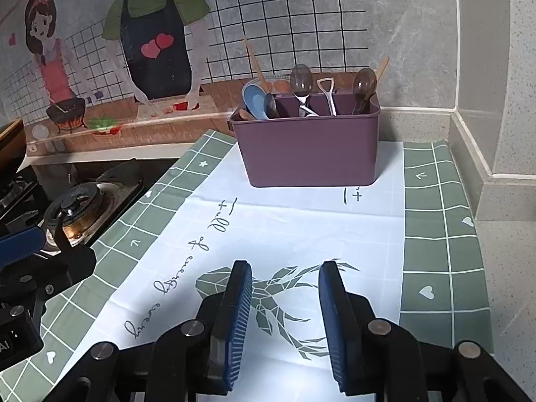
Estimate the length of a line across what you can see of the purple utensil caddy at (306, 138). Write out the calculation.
True size ≈ 18.2 cm
Opposite edges: (237, 139), (378, 138)
Apparent size = √((378 − 237)² + (139 − 138)²) = 141 px
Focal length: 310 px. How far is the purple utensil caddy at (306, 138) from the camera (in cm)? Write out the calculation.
Distance = focal length × true size / apparent size = 310 × 18.2 / 141 = 40.0 cm
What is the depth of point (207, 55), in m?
0.502
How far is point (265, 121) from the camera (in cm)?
37.0
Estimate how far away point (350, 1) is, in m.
0.391
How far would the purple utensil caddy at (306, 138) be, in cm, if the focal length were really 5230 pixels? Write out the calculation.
Distance = focal length × true size / apparent size = 5230 × 18.2 / 141 = 675.1 cm
